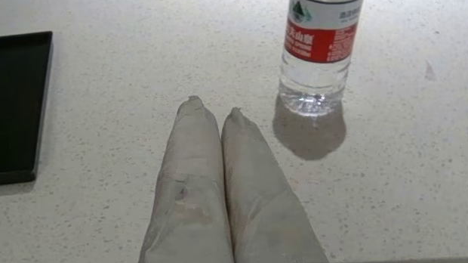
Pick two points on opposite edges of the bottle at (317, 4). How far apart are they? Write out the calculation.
Physical span: about 5.9 cm
Opposite edges: (288, 1), (361, 9)
Span in the image = sqrt((361 - 288)^2 + (9 - 1)^2) = 73 px
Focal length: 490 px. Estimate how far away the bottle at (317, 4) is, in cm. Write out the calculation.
Depth = focal length * physical span / span in the image = 490 * 5.9 / 73 = 39.6 cm
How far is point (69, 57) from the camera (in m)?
0.56
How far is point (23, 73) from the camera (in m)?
0.53
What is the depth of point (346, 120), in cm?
45.4
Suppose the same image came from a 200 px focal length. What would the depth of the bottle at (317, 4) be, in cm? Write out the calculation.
Depth = focal length * physical span / span in the image = 200 * 5.9 / 73 = 16.2 cm
